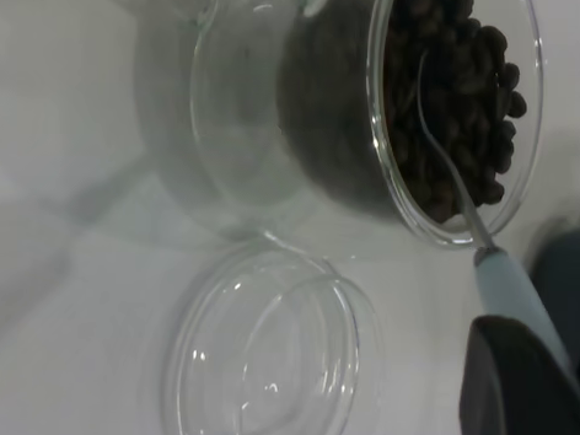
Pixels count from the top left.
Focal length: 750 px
Question: Could you tell me how far apart the point at column 220, row 398 and the point at column 178, row 76 really are? (in centimeters) Reply in plain English.
Answer: I'd say 10.9 cm.

Question: Along the viewing direction, how far away is the point at column 223, row 296? (in centimeters) Reply in plain English.
Answer: I'd say 25.4 cm.

Question: Can you tell if the point at column 186, row 288 is more than 14 cm away from the camera?
Answer: Yes.

Question: How far from the camera would you say the point at column 461, row 60 is? (in centimeters) Reply in plain English.
Answer: 21.4 cm or so.

Question: Need depth of the point at column 178, row 76 from the camera. (in centimeters) Reply in plain English.
Answer: Approximately 23.5 cm.

